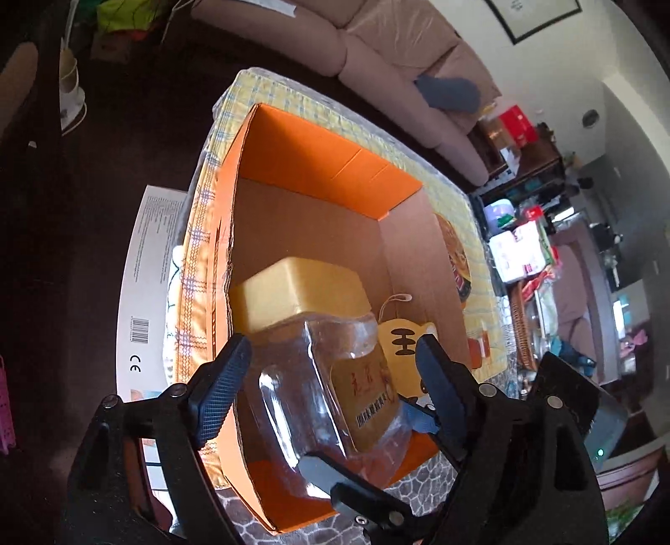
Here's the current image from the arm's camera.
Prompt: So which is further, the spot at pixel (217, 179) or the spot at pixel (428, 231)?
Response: spot at pixel (428, 231)

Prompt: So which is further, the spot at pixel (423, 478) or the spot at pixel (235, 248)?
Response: spot at pixel (423, 478)

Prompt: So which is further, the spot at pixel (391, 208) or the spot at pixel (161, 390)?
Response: spot at pixel (391, 208)

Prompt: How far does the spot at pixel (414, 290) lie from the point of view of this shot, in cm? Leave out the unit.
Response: 31.3

